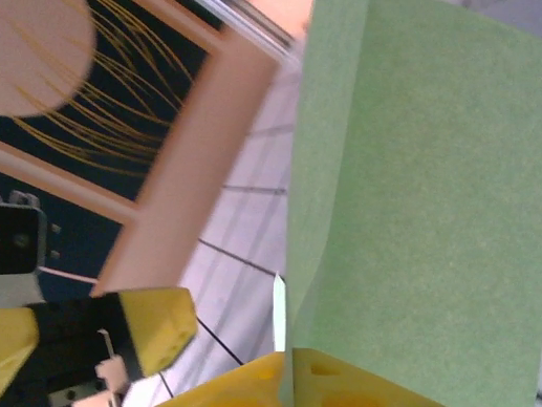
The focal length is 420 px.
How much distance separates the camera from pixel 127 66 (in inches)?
28.39

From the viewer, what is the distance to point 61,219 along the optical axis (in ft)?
2.247

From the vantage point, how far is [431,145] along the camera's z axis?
5.91 inches

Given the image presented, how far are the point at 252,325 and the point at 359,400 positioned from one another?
39.8 cm

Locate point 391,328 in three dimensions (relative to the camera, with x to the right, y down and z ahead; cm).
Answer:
(4.2, 4.4, 14.2)

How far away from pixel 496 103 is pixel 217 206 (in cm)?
58.2

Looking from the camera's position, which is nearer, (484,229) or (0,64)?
(484,229)

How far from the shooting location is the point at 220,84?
78.9 centimetres

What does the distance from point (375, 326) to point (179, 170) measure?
0.660 meters

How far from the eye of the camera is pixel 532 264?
0.491 ft

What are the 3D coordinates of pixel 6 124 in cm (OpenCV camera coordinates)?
(-40.8, -12.2, 65.1)

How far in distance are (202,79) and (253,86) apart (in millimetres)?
99

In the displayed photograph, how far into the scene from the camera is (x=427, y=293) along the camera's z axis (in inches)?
5.69

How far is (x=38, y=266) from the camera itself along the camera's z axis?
25.4cm

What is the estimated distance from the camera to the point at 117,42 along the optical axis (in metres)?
0.713

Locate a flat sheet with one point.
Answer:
[429,206]

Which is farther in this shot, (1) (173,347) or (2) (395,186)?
(1) (173,347)

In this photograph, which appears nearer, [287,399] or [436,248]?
[287,399]
